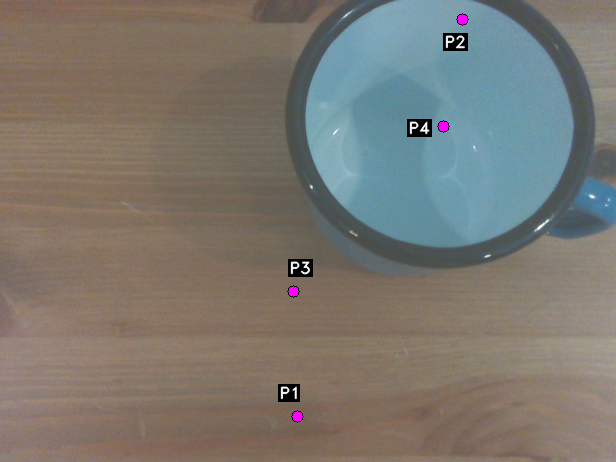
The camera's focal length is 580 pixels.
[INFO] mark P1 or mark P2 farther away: mark P1
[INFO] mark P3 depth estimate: 24.2 cm
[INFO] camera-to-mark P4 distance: 24.0 cm
